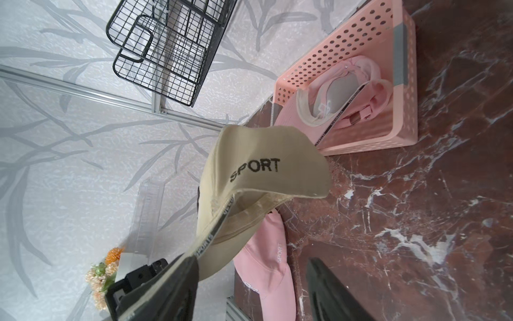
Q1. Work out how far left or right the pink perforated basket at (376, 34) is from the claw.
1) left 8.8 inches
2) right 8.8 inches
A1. 2

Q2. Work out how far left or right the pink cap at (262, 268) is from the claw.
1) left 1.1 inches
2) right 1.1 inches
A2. 2

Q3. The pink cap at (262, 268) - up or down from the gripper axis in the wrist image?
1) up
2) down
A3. 2

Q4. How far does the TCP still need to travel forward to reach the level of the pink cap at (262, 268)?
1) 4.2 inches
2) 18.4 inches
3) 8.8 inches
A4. 3

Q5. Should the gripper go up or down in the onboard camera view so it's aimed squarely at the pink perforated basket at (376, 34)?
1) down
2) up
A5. 2

